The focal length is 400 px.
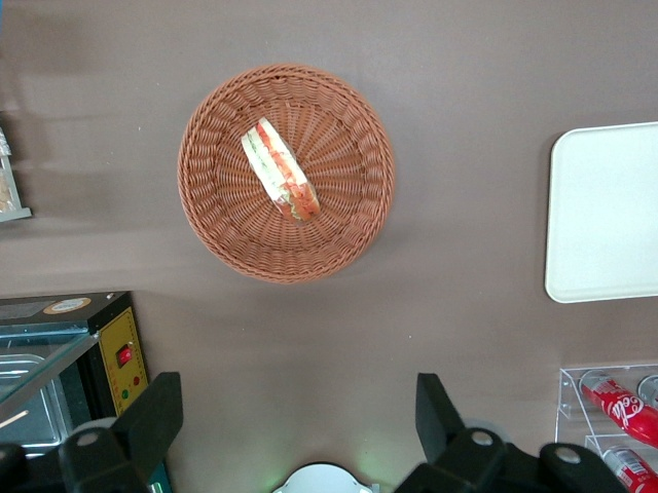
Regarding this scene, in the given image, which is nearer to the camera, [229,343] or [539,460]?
[539,460]

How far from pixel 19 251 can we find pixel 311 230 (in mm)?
469

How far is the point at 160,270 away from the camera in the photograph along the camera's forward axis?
63.6 centimetres

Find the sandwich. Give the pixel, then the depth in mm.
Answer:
(279, 169), 485 mm

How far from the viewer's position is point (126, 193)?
0.605 metres

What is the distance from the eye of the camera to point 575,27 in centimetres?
53.7

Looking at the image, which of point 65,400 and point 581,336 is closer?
point 65,400

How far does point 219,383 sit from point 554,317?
0.571m

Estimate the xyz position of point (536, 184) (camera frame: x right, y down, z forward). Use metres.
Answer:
(0.304, -0.101, 0.591)

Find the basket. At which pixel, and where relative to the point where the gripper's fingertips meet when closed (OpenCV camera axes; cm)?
[222, 226], offset (-14.9, -9.0, 42.5)

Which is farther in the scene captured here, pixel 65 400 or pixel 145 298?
pixel 145 298

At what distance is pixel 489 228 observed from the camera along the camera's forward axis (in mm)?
610

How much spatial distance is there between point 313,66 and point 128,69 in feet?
0.860

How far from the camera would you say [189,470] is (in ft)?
2.411

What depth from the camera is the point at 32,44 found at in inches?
21.83

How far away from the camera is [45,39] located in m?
0.552

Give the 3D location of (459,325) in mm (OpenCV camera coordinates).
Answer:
(208, 120, 651)

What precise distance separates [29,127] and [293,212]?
41.3 cm

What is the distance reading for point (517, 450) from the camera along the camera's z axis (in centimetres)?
10.5
